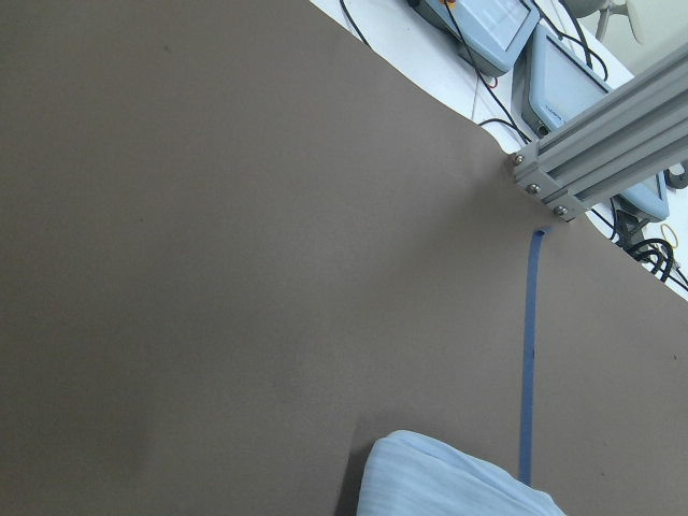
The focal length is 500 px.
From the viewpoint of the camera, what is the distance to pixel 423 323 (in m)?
0.286

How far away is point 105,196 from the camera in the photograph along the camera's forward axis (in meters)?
0.213

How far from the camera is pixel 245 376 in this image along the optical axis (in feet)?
0.710

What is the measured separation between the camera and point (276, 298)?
240 mm

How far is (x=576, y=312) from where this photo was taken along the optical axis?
378 mm

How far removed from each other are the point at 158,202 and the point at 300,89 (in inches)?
4.93

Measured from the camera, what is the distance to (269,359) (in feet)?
0.740

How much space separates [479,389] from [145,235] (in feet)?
0.655

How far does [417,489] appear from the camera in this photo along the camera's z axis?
220 millimetres

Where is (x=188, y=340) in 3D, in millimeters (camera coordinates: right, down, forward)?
(-65, 33, 209)

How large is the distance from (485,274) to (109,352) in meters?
0.234

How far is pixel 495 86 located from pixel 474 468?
22.23 inches

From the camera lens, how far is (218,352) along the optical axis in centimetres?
21.4

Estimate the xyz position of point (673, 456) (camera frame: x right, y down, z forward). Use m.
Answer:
(0.248, 0.148, 0.375)

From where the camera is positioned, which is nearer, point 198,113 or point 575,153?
point 198,113

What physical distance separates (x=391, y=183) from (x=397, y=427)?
0.488ft

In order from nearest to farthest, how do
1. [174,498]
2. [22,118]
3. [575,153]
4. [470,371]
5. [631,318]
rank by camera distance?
[174,498] < [22,118] < [470,371] < [575,153] < [631,318]

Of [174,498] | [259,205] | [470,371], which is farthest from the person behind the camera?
[470,371]

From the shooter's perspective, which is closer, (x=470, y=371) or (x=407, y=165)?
(x=470, y=371)

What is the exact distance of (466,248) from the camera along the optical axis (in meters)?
0.333

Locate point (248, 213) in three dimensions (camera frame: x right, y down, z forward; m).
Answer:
(-0.048, -0.024, 0.250)

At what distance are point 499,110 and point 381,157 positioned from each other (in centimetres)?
39.7

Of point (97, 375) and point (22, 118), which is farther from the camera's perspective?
point (22, 118)
